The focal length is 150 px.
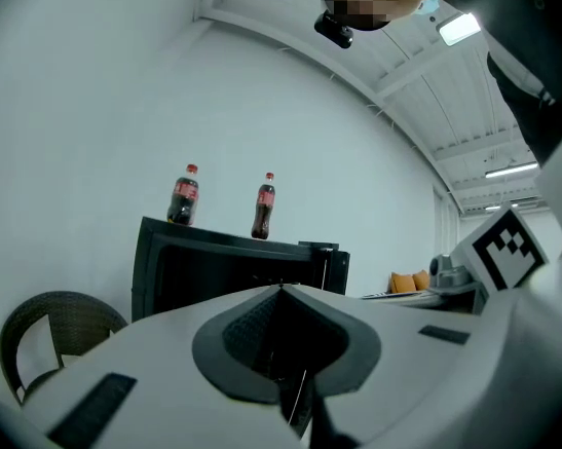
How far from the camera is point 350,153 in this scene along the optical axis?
1.226 metres

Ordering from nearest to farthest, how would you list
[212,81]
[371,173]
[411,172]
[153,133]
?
1. [153,133]
2. [212,81]
3. [371,173]
4. [411,172]

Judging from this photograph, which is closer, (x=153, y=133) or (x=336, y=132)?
(x=153, y=133)

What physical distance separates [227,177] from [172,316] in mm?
833

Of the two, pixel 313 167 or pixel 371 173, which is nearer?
pixel 313 167

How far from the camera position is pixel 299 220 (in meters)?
0.985

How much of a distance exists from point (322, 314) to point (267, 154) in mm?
963

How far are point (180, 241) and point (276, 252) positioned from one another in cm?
17.2

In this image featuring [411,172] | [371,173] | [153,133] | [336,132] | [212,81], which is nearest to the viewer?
[153,133]

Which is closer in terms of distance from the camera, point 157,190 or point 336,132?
point 157,190

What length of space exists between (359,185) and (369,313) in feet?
4.567

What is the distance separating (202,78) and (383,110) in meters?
1.938

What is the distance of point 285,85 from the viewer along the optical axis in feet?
3.177

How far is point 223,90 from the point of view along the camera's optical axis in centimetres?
76.9

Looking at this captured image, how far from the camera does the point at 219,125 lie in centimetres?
77.2

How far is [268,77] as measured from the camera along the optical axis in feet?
2.977

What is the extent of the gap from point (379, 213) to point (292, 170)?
99.4cm

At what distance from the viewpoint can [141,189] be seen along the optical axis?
60.2 centimetres

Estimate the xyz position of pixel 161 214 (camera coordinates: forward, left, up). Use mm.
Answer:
(653, 586, 39)

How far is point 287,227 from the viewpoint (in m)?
0.947

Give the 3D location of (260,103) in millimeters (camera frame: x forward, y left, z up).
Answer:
(881, 141, 833)

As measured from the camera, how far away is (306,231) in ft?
3.295

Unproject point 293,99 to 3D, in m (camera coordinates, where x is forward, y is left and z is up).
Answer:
(0.997, -0.102, 0.982)
